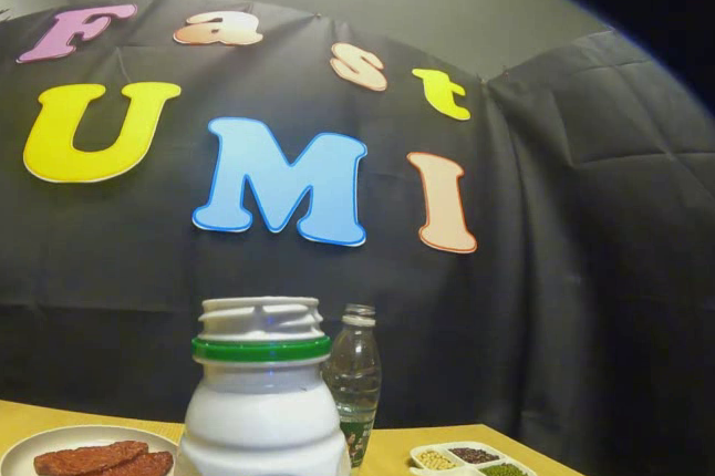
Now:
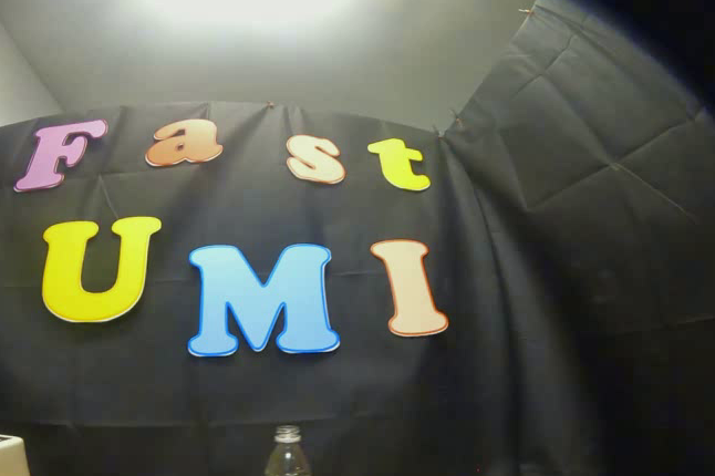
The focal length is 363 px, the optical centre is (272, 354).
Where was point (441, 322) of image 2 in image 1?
[470, 243]
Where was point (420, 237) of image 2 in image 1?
[457, 159]
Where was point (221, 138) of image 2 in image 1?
[262, 30]
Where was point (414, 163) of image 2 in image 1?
[457, 96]
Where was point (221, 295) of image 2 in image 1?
[240, 166]
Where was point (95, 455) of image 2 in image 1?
[59, 348]
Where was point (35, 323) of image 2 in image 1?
[11, 189]
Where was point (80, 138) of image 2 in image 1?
[103, 18]
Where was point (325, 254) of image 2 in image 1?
[361, 148]
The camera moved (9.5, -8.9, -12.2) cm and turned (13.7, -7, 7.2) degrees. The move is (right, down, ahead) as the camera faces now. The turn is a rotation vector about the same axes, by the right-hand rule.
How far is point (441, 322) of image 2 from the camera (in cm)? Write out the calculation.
In image 1: (470, 243)
Lens distortion: too large to triangulate
Depth by eye: about 88.4 cm
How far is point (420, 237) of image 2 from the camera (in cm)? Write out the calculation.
In image 1: (457, 159)
Lens distortion: too large to triangulate
Depth by eye: about 92.3 cm
